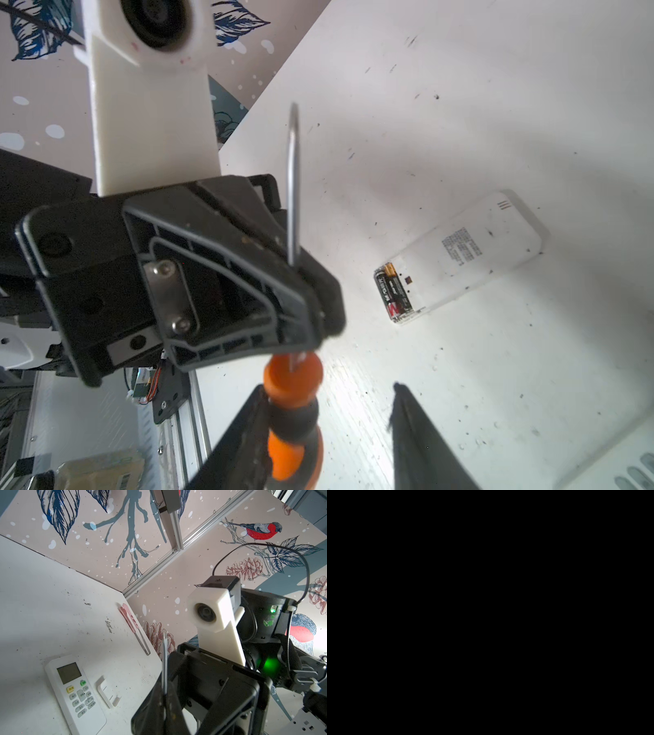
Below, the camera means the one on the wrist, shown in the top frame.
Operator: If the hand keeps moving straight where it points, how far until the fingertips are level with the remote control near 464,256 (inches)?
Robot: 5.0 inches.
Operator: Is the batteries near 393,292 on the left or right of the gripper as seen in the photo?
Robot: Right.
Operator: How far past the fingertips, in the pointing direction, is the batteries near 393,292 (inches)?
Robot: 5.4 inches.
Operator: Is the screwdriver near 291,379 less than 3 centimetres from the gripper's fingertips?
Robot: Yes.
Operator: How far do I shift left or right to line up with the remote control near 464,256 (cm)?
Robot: Right by 10.6 centimetres.
